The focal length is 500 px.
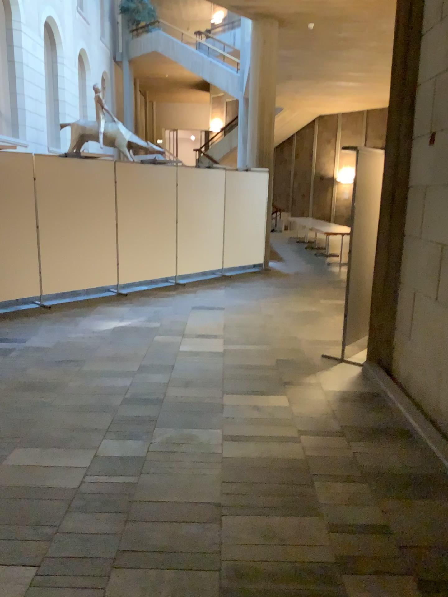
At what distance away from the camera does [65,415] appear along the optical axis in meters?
3.42

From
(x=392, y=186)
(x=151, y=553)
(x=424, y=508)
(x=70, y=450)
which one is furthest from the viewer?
(x=392, y=186)

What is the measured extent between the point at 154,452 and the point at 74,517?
69cm

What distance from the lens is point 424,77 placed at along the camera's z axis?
12.3 ft

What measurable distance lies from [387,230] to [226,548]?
2885 millimetres

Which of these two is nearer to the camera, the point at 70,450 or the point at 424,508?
the point at 424,508

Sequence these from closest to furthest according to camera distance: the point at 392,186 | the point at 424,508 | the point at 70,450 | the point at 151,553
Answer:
1. the point at 151,553
2. the point at 424,508
3. the point at 70,450
4. the point at 392,186

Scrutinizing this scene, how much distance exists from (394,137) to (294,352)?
6.85 feet

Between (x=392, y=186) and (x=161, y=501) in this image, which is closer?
(x=161, y=501)

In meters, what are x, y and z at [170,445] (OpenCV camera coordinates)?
(-0.33, 0.95, 3.07)

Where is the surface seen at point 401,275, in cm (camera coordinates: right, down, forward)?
(149, -14, 415)

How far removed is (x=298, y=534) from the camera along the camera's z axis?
90.1 inches

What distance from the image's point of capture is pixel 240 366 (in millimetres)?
4383

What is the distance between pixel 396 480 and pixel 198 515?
1.12m

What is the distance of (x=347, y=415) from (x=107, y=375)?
6.37 feet

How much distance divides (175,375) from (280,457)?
143cm

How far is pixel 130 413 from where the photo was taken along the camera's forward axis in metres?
3.48

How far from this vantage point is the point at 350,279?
4691 mm

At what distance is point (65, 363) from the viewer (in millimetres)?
4266

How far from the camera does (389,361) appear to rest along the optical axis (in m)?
4.30

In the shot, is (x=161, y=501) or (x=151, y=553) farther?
(x=161, y=501)

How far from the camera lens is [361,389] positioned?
13.1 feet

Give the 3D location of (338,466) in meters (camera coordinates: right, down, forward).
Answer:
(0.67, 1.01, 2.86)
